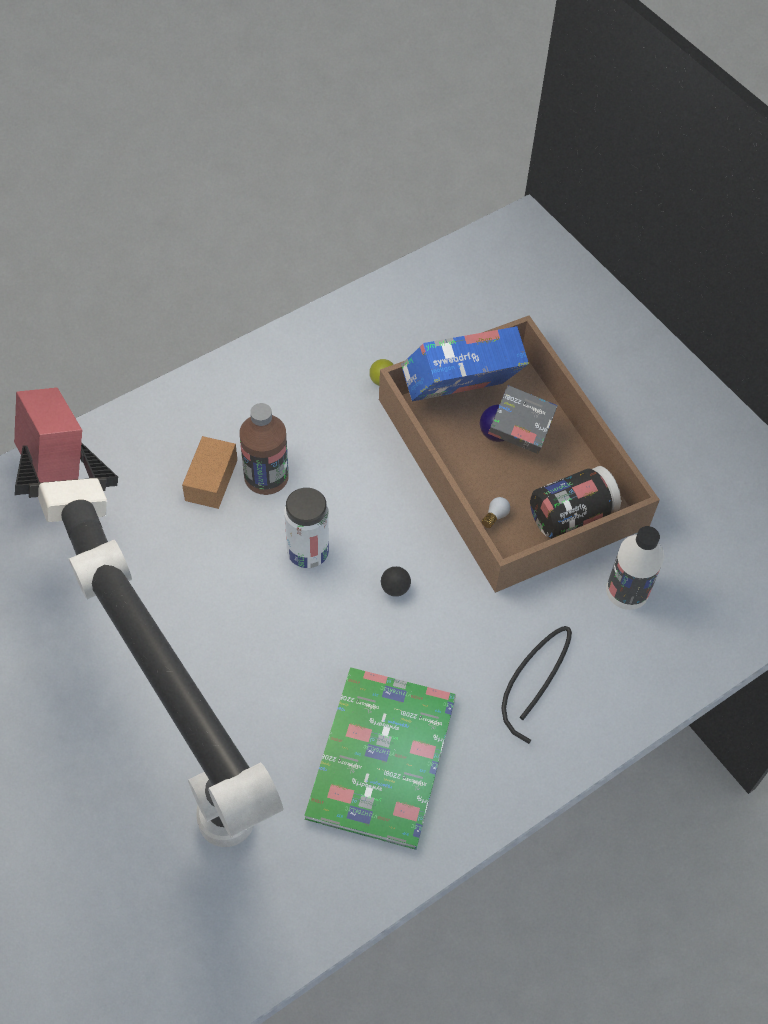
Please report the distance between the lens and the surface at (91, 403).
3.17 m.
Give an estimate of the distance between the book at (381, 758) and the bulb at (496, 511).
0.41 m.
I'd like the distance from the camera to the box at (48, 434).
1.75 m.
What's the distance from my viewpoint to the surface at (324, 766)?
1.70 m.
